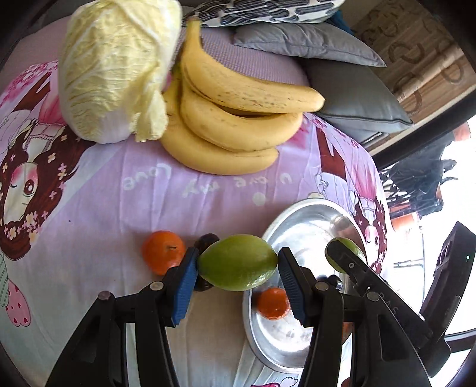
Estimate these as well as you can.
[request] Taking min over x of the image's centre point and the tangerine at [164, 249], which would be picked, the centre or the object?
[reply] The object
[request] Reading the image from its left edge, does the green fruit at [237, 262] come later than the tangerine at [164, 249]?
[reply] Yes
